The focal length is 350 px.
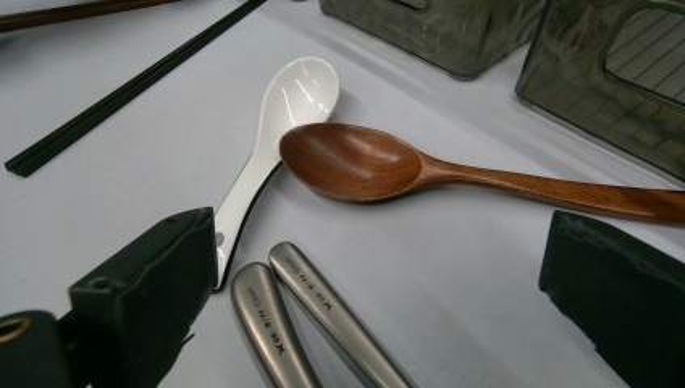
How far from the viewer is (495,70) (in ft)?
0.692

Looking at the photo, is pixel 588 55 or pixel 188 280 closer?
pixel 188 280

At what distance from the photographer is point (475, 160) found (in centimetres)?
16.8

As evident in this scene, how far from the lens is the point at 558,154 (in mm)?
166

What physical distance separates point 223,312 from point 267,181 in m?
0.058

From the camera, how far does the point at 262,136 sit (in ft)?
0.591

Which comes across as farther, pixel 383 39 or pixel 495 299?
pixel 383 39

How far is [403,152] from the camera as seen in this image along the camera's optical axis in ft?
0.525

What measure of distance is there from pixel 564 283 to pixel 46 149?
26.5cm

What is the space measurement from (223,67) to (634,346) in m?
0.255

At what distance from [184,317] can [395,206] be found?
10.5cm

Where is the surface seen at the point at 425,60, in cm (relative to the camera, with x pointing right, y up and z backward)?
(5.3, 8.5, -22.3)

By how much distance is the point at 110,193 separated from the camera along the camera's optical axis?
181 millimetres

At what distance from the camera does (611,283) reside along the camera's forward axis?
0.069 m

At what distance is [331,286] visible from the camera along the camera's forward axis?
0.135 metres

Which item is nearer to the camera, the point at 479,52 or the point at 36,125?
the point at 479,52

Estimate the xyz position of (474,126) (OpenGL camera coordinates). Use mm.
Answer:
(69, 35, -183)

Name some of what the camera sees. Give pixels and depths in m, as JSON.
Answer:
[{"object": "white ceramic spoon", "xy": [281, 122], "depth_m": 0.183}, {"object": "brown wooden spoon", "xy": [364, 162], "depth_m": 0.161}]
